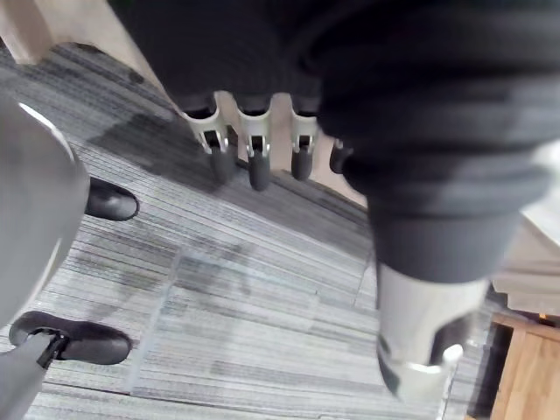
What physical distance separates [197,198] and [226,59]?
0.544 meters

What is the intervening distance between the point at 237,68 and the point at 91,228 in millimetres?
567

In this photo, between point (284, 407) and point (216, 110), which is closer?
point (216, 110)

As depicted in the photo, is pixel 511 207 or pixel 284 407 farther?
pixel 284 407

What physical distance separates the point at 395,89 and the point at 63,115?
25.60 inches

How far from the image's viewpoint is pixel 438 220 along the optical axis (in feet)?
0.199

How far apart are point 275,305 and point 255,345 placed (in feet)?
0.336

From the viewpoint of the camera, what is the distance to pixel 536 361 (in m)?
0.907

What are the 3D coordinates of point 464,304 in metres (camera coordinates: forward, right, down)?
(0.072, 0.048, 0.024)

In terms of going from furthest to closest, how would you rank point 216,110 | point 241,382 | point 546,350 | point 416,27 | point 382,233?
1. point 546,350
2. point 241,382
3. point 216,110
4. point 382,233
5. point 416,27

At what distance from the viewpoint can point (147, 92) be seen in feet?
1.791

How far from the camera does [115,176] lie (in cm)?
52.4

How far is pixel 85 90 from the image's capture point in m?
0.509

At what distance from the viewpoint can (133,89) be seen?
0.538 meters

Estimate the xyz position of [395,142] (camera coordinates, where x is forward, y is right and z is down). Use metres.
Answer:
(0.054, 0.022, -0.016)

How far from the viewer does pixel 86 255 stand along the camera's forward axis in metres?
0.501

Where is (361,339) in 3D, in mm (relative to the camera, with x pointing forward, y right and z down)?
(745, 209, 340)

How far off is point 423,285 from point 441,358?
0.028m

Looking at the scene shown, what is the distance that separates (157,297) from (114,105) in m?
0.397

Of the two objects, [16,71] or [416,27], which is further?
[16,71]

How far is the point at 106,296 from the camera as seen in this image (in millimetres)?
515

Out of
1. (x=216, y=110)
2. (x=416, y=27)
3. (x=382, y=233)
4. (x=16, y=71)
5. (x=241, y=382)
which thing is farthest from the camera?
(x=241, y=382)

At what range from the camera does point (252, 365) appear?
24.84 inches
